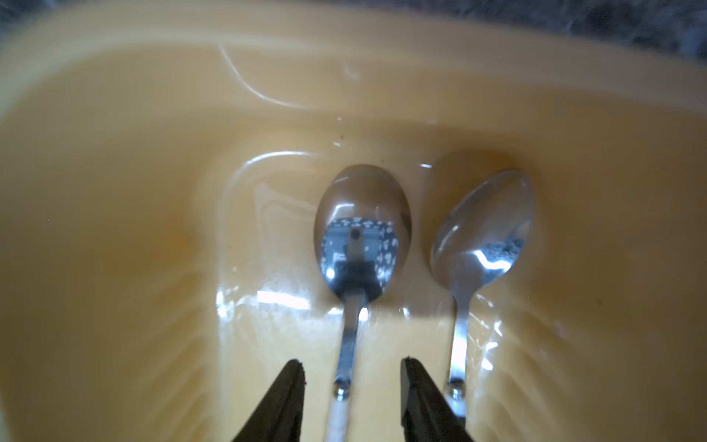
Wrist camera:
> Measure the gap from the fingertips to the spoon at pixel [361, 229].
0.050 metres
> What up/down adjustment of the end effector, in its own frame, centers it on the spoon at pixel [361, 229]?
up 0.045 metres
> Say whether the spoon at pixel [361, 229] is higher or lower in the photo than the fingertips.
higher
